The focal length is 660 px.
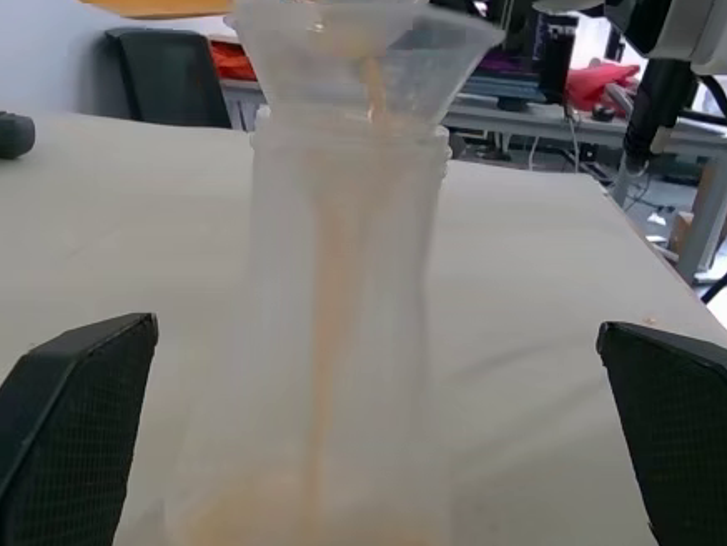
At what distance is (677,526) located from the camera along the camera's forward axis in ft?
0.263

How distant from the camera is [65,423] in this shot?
6.6 cm

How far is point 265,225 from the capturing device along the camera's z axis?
0.135 meters

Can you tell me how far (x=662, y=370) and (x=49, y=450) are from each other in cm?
7.4

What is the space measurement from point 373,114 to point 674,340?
6.6 centimetres

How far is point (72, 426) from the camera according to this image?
0.221 feet

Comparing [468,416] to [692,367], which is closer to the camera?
[692,367]

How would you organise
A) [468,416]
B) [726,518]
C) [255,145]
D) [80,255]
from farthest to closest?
1. [80,255]
2. [468,416]
3. [255,145]
4. [726,518]

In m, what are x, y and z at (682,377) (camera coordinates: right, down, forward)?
(0.039, 0.013, 0.082)

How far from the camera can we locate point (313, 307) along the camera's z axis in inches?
5.43

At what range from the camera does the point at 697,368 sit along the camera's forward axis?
0.258 ft

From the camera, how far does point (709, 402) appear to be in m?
0.075

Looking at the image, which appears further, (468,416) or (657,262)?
(657,262)

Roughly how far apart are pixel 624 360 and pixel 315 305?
6.3 centimetres

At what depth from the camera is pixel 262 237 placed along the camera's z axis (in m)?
0.137

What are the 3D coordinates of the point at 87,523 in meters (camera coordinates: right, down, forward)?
(-0.031, 0.028, 0.070)

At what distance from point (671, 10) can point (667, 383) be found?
0.373ft

